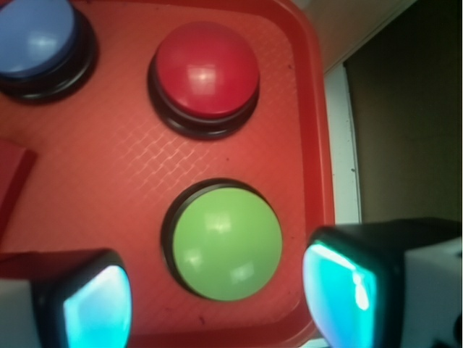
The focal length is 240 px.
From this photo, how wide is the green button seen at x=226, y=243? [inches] Close to 2.7in.
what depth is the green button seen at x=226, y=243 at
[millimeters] Roughly 145mm.
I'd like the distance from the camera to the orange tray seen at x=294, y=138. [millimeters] Somewhere near 198mm.
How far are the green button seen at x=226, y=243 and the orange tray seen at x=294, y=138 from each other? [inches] Roughly 4.2in in a straight line.
